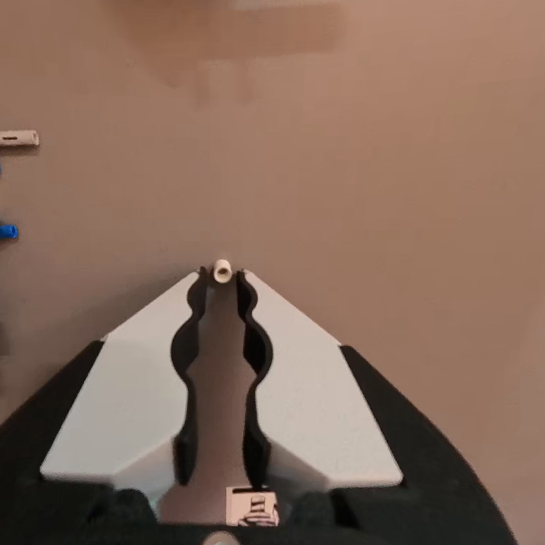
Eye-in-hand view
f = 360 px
Q: Which is closer to where the photo was taken from, the surface at column 488, row 205 or the surface at column 274, row 25?
A: the surface at column 274, row 25
Q: How much more depth does the surface at column 383, row 121 have than the surface at column 341, row 384? Round it.
A: 0.06m
Q: Straight-line distance, the surface at column 488, row 205 to the surface at column 274, row 25? Round it.
A: 0.11m
